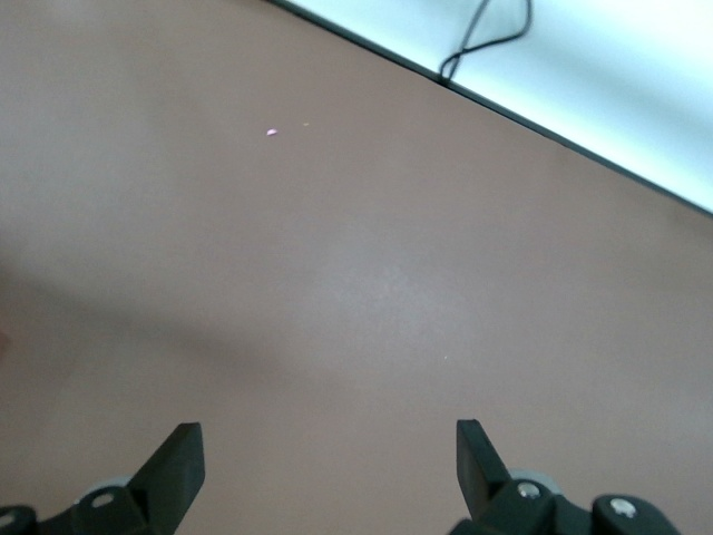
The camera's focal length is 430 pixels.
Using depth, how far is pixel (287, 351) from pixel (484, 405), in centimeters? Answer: Roughly 26.6 centimeters
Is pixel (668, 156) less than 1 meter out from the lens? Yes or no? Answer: Yes
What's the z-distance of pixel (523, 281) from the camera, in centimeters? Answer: Roughly 58.4 centimeters
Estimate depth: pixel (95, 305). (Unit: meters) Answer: Roughly 0.515 meters
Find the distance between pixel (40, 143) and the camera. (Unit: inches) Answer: Roughly 20.5 inches
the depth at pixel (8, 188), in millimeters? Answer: Roughly 512 millimeters
